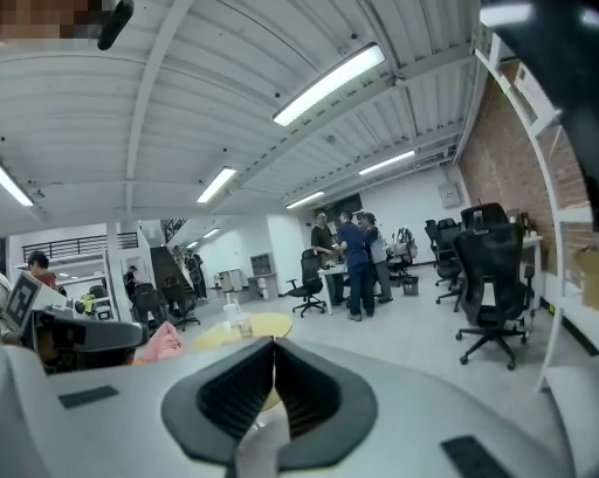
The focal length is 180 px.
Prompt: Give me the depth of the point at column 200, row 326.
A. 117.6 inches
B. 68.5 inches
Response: A.

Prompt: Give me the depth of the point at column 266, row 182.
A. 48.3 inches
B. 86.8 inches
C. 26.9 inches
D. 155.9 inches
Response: D.

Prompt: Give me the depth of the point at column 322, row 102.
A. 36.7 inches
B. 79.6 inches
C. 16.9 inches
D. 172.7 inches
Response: B.

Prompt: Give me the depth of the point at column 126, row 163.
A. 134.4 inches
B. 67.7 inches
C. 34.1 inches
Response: B.

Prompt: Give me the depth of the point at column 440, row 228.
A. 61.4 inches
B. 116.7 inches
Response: B.

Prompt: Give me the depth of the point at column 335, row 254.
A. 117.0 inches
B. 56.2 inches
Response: A.

